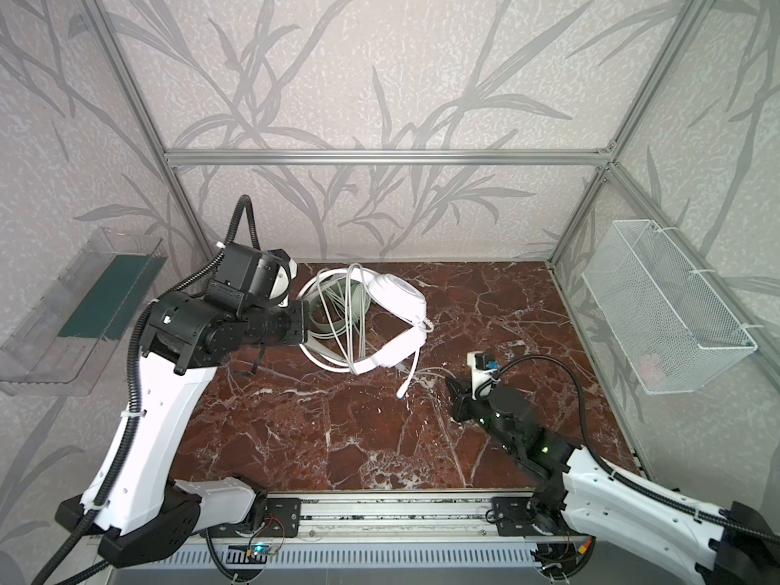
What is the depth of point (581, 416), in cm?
89.7
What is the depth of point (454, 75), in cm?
83.8
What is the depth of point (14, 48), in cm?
57.9
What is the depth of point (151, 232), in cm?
94.8
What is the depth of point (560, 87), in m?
0.855
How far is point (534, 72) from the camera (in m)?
0.831
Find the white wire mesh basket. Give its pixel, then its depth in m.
(685, 347), 0.625 m
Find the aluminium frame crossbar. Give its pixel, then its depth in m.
(575, 157), 0.965 m
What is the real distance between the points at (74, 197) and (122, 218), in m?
0.136
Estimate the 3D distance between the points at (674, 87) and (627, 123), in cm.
10.9
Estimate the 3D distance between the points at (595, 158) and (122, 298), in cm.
116.2
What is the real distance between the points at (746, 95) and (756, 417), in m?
0.578
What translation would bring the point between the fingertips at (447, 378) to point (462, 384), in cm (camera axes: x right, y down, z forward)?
1.6, -0.3, -7.2
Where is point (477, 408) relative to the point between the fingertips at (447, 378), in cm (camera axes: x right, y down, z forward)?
3.5, 3.2, -11.2
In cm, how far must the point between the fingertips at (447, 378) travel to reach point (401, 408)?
16.8
